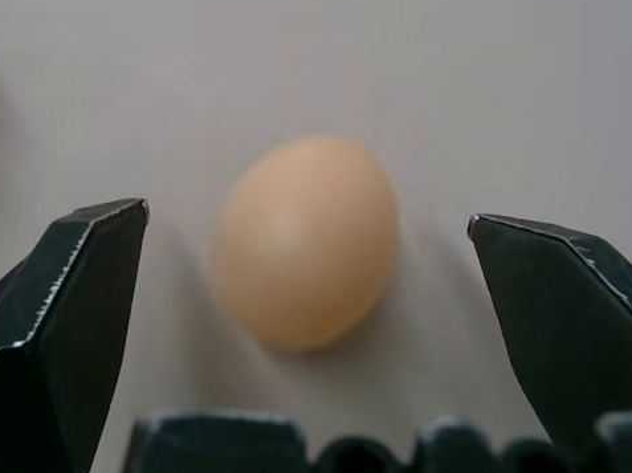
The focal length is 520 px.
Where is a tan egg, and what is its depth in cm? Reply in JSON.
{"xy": [304, 255], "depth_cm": 10.2}
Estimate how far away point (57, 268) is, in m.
0.065
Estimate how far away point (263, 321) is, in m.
0.107
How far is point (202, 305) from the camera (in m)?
0.117
